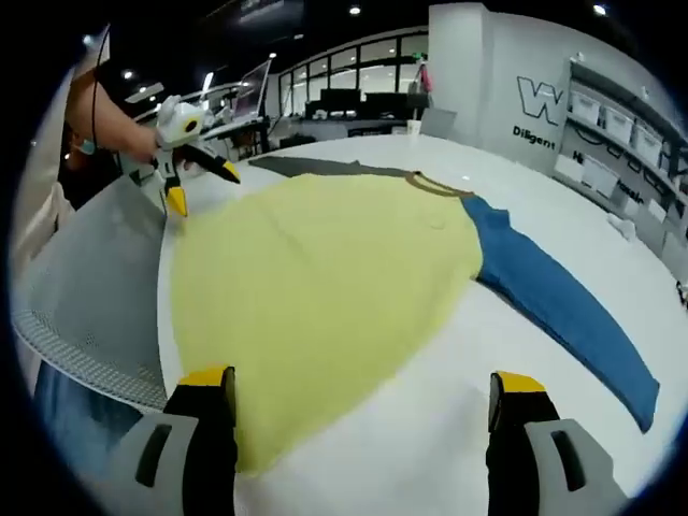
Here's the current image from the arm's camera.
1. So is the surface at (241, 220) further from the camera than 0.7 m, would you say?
No.
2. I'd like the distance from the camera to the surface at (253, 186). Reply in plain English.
Depth: 0.388 m.
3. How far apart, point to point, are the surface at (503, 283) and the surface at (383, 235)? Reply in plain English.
Straight line: 0.131 m.
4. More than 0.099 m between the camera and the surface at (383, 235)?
Yes.
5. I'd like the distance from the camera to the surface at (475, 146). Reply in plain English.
I'd say 2.003 m.
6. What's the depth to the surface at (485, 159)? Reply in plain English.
Close to 0.657 m.
